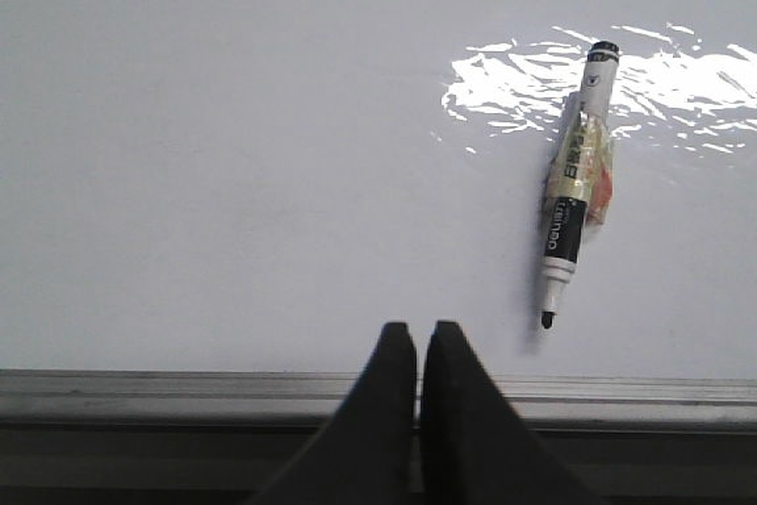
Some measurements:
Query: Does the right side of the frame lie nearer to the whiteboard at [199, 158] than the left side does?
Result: No.
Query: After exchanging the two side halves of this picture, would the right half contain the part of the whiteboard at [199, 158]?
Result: Yes.
